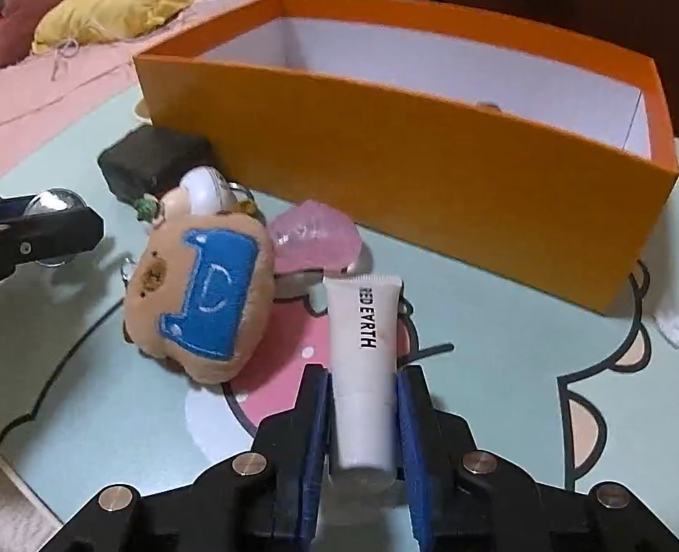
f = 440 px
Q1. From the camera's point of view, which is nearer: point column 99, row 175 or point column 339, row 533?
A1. point column 339, row 533

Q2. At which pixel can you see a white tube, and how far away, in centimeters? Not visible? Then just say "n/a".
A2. column 363, row 362, 11.6 centimeters

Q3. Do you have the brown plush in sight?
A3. yes

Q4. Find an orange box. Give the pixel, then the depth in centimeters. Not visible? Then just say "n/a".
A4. column 433, row 190, 14.9 centimeters

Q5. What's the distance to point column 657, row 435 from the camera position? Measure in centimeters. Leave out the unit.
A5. 11.1

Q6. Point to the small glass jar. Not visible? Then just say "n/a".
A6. n/a

